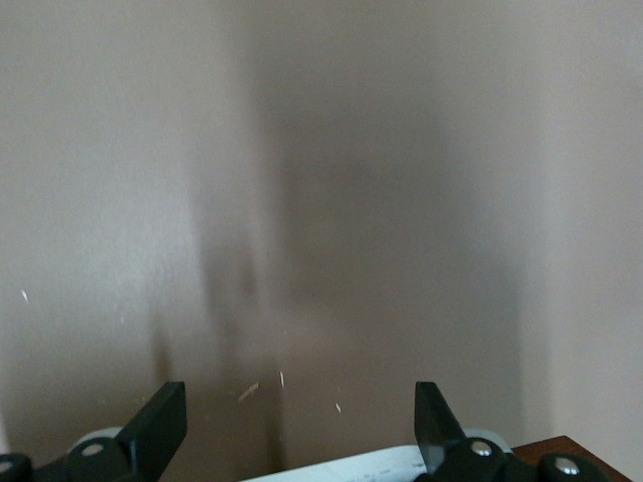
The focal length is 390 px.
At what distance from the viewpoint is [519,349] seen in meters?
0.306

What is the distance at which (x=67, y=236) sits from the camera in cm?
23.4

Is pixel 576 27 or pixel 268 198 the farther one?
pixel 576 27

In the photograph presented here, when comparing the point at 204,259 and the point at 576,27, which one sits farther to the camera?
the point at 576,27

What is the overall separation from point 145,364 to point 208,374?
4.1 centimetres

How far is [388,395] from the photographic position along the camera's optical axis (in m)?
0.287

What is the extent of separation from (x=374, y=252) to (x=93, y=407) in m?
0.209

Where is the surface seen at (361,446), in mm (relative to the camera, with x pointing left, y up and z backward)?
(-27, -149, -287)

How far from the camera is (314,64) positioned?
253 millimetres

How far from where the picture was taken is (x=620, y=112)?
0.302 metres

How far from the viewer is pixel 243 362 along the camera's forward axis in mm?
264

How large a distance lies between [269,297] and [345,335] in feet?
0.199

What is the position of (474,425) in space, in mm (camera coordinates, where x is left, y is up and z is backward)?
(-118, -142, -305)

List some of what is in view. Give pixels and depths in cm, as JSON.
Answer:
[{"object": "handle", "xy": [353, 464], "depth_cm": 16.6}]

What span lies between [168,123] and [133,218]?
0.206 ft

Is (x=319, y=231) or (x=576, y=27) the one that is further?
(x=576, y=27)

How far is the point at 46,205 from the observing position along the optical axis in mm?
230

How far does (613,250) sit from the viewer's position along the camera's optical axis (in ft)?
1.027
